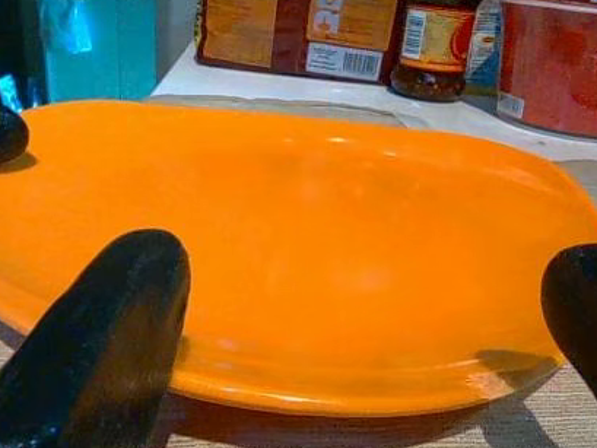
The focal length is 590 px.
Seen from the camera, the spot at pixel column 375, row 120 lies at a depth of three hundred sixty-nine millimetres.
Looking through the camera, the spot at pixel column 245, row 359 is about one hundred twenty-two millimetres away.
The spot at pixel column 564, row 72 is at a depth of three hundred seventy-nine millimetres.
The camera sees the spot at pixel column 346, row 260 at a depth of one hundred eighty-four millimetres.
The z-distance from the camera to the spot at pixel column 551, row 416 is one hundred thirty-three millimetres.
